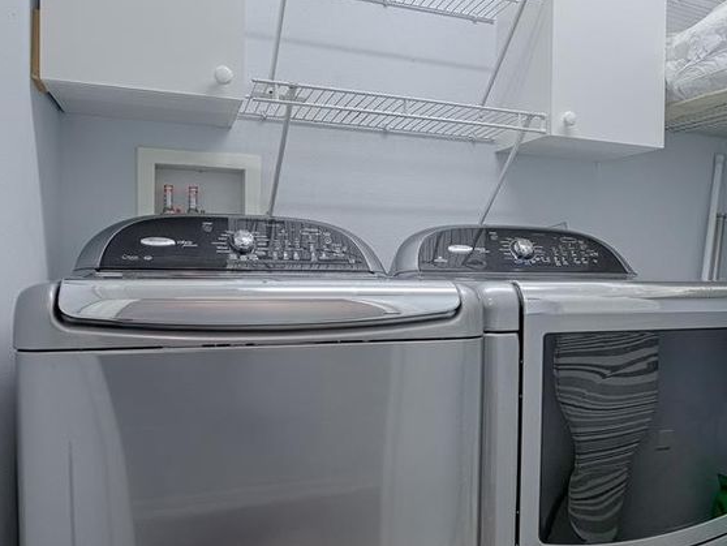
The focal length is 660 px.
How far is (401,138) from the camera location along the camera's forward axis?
6.86 feet

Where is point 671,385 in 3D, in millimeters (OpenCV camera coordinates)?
(692, 251, 1395)

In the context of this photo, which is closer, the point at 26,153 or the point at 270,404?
the point at 270,404

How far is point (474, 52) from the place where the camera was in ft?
7.12

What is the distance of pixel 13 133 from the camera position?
4.29ft

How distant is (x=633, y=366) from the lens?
4.49 feet

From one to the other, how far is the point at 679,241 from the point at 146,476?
212 cm

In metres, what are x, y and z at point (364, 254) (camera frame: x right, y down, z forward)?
(0.01, -0.05, 1.71)

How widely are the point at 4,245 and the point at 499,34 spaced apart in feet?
5.21

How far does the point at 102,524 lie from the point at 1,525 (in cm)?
24

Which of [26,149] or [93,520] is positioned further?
[26,149]

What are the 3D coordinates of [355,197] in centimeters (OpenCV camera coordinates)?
(-2, -23, 204)

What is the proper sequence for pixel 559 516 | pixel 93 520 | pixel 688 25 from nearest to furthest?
1. pixel 93 520
2. pixel 559 516
3. pixel 688 25

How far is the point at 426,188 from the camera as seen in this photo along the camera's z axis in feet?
6.93

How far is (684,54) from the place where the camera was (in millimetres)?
2002

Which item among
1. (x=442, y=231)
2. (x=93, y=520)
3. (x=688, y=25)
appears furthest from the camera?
(x=688, y=25)

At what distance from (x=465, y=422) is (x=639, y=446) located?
43cm

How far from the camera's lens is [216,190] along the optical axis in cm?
193

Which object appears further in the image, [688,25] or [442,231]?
[688,25]

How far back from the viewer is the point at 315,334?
1.17m

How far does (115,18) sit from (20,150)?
0.36 m

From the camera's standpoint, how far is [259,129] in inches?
77.5

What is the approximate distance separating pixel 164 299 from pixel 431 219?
1166 millimetres
